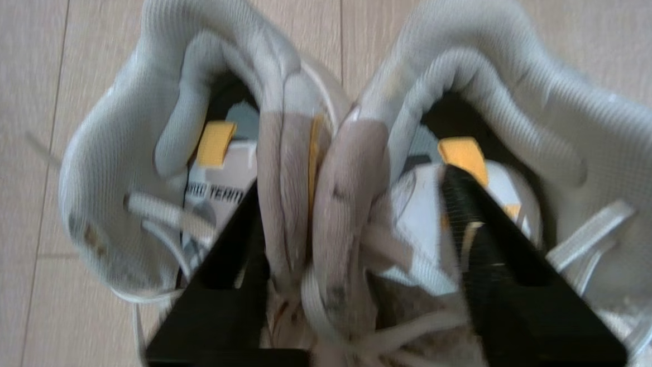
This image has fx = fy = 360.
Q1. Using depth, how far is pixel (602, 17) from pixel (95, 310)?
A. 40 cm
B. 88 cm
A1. A. 40 cm

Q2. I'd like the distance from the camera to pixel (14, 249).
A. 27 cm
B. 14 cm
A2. A. 27 cm

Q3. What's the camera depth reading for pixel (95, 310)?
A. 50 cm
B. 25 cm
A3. B. 25 cm

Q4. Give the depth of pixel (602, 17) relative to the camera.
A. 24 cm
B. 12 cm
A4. A. 24 cm

